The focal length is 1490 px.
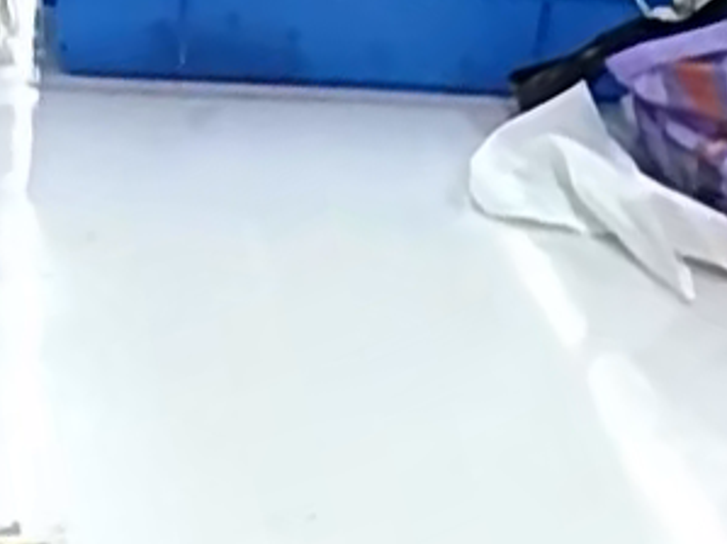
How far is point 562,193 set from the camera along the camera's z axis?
710mm

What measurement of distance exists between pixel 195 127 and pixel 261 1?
0.077 meters

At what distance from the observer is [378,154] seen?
0.779 metres

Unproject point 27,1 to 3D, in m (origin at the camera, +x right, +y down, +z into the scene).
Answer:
(-0.208, -0.168, 0.908)

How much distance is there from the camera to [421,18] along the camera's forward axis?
822 millimetres

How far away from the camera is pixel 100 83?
0.782 m

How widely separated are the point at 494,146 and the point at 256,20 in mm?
153

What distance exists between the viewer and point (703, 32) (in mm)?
713

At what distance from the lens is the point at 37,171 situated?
690 millimetres

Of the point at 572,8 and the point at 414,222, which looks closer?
the point at 414,222

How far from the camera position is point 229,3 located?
0.791m

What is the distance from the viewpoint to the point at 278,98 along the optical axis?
81.9cm

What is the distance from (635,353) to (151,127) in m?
0.278

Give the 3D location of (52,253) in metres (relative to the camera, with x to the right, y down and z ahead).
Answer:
(-0.135, -0.008, 0.643)

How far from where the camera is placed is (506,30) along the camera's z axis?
0.832 m

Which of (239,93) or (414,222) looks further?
(239,93)

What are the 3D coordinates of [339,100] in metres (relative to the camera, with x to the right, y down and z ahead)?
(-0.014, -0.095, 0.820)

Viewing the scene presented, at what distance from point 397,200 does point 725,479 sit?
209 mm

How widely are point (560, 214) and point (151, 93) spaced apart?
238 mm

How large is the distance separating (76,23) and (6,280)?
0.210 m
